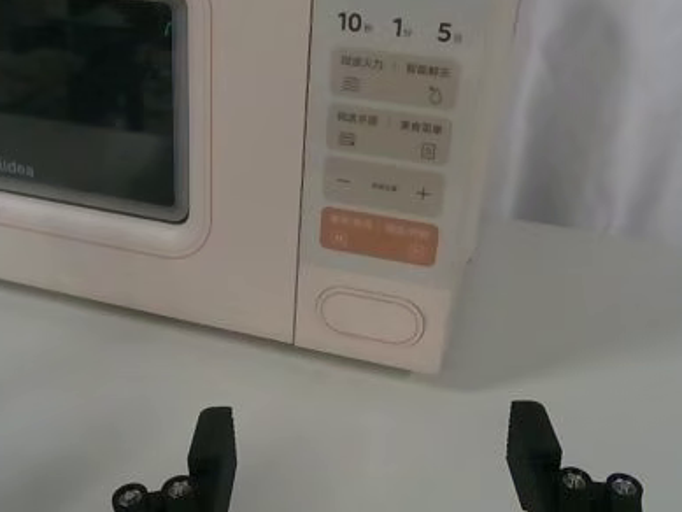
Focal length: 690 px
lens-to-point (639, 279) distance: 51.1 centimeters
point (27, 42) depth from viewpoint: 35.1 centimeters
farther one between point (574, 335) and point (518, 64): Point (518, 64)
